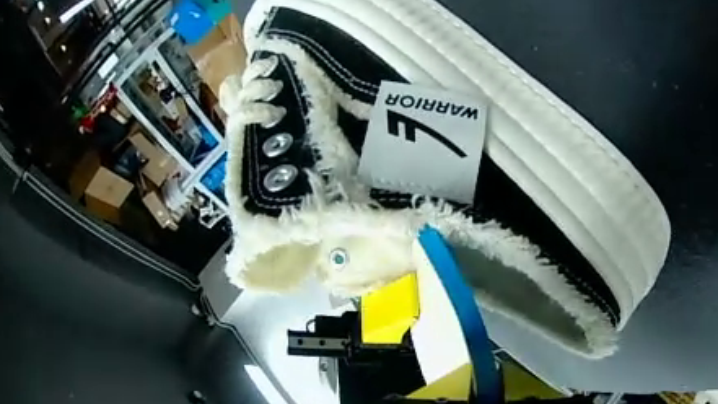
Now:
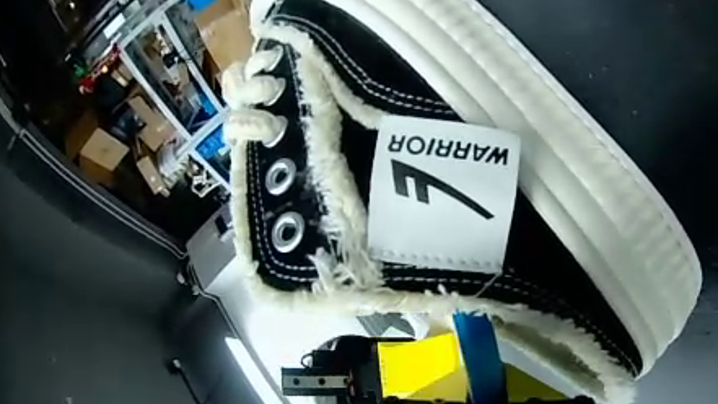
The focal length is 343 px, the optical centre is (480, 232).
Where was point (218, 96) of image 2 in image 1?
[218, 126]
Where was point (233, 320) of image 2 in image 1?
[251, 347]
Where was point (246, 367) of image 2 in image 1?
[268, 393]
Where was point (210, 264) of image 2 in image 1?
[224, 293]
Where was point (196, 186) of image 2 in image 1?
[203, 218]
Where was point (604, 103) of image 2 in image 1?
[553, 70]
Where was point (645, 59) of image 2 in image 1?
[576, 23]
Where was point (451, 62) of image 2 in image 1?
[419, 54]
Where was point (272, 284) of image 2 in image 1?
moved
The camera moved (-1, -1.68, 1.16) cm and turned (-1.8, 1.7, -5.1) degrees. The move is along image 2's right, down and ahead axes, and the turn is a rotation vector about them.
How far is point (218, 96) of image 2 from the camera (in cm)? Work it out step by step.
In image 1: (218, 126)
Lens distortion: too large to triangulate
Depth by eye ≈ 188.6 cm
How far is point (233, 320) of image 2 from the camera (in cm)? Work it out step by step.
In image 1: (251, 347)
Lens distortion: too large to triangulate
Depth by eye ≈ 273.9 cm
